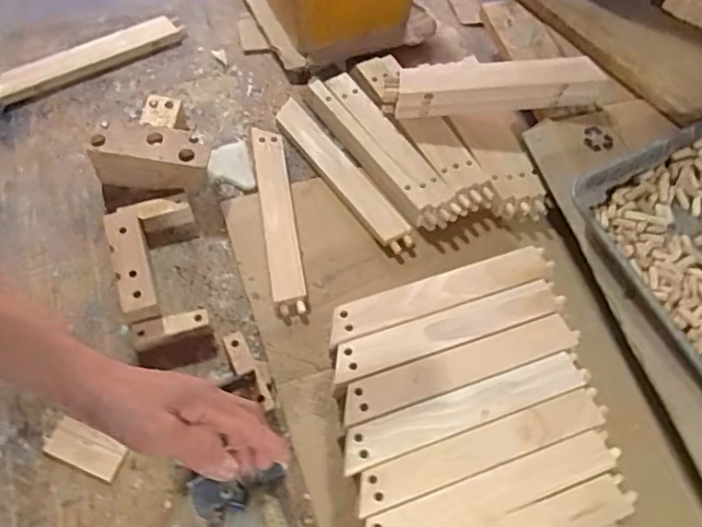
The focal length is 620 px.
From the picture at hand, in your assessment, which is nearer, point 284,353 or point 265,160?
point 284,353

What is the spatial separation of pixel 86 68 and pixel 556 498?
87.5 cm

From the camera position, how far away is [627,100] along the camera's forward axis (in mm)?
898

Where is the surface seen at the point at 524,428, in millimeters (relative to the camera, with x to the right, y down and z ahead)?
(186, 178, 663)

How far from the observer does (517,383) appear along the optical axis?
686mm

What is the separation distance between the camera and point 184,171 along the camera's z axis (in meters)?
0.810

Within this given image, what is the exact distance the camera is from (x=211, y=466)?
45.4 centimetres

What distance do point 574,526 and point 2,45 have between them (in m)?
1.014

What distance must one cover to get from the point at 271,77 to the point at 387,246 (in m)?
0.341

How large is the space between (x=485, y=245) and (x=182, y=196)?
0.425 meters

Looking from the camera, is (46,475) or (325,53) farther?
(325,53)

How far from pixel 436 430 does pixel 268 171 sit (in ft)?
1.429

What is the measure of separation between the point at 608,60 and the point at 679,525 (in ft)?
2.071

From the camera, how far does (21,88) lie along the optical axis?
927mm

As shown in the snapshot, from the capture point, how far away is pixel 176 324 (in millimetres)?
753

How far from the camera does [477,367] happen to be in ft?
2.268

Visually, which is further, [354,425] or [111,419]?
[354,425]

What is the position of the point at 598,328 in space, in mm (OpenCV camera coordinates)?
(332, 87, 830)

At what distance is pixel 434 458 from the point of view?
64.3cm

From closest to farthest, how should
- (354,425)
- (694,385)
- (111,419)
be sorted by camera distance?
1. (111,419)
2. (354,425)
3. (694,385)

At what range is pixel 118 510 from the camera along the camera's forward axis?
2.254 ft

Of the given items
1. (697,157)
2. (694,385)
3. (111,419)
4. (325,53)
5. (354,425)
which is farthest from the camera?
(325,53)

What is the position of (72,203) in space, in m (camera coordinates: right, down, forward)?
(-0.382, -0.083, 0.848)
